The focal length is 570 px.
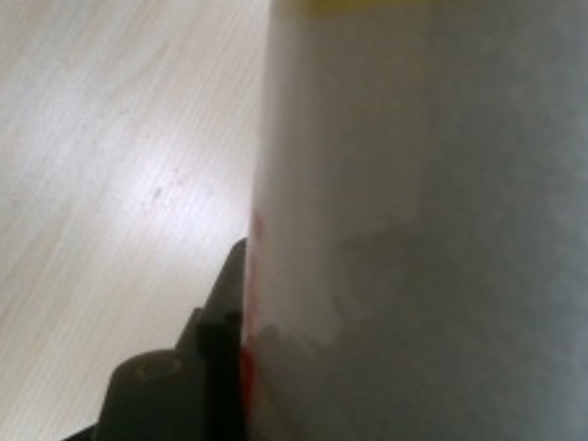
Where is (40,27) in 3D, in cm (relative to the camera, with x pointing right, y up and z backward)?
(-8.9, 6.9, -21.0)

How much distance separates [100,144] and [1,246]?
0.210 ft

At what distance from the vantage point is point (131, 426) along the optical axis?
0.06 m

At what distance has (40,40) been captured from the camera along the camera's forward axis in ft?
0.70

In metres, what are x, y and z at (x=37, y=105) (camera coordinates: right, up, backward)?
(-0.097, 0.044, -0.225)

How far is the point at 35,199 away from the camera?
24.7cm

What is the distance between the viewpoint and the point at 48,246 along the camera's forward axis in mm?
269

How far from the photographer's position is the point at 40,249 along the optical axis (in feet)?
0.87

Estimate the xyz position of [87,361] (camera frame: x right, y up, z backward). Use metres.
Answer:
(-0.124, -0.085, -0.349)

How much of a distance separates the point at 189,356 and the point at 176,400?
0.01 meters

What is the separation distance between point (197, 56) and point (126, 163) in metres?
0.07

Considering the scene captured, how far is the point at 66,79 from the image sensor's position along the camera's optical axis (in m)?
0.23

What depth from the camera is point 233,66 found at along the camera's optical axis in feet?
1.20

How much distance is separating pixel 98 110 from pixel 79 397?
19.3cm

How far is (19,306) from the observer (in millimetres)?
267

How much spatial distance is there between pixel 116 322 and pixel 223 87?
6.40 inches

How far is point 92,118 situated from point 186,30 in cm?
7.5

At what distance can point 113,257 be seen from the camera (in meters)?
0.33
